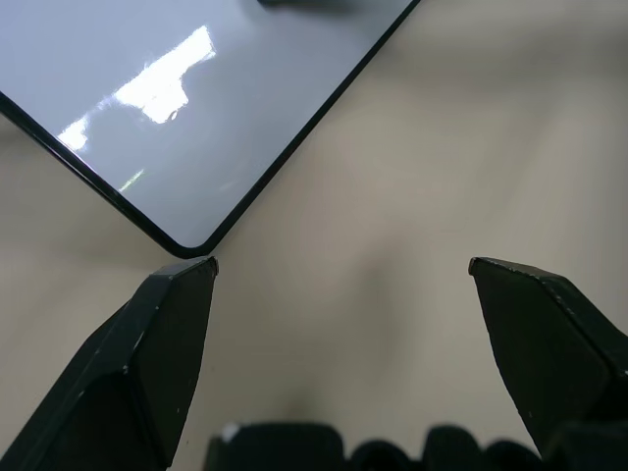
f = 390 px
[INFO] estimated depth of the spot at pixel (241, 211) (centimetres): 16.8
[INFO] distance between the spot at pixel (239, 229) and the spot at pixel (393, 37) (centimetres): 17.0
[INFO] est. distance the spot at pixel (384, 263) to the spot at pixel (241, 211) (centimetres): 6.5
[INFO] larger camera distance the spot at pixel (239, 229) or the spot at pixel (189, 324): spot at pixel (239, 229)
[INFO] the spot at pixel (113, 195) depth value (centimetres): 13.7
